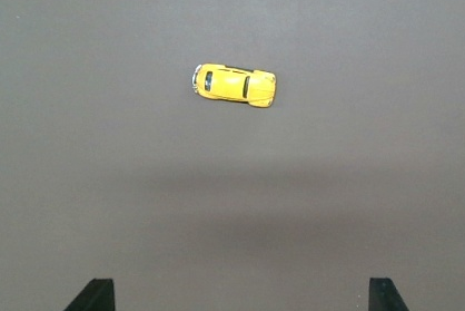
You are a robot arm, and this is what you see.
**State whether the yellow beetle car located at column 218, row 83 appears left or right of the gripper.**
left

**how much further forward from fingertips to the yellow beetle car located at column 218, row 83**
about 406 mm

